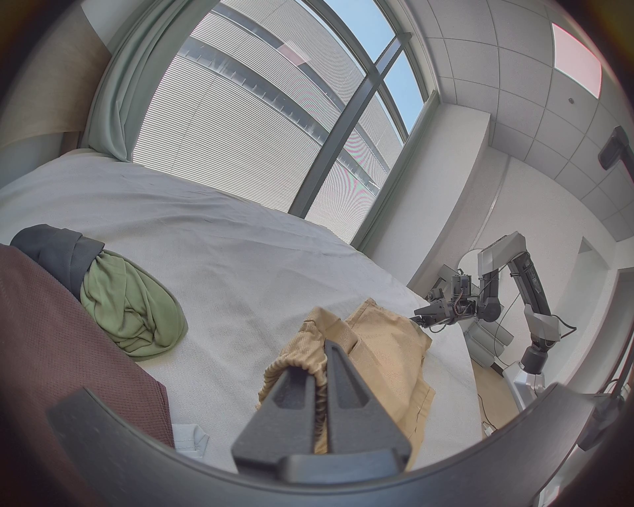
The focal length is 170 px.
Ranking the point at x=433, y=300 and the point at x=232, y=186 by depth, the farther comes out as the point at x=232, y=186.
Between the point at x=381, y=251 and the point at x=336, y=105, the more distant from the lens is the point at x=381, y=251.
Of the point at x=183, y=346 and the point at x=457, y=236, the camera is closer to the point at x=183, y=346.
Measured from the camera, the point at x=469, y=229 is 191.2 cm away.
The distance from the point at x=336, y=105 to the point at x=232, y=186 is 112.8 cm.
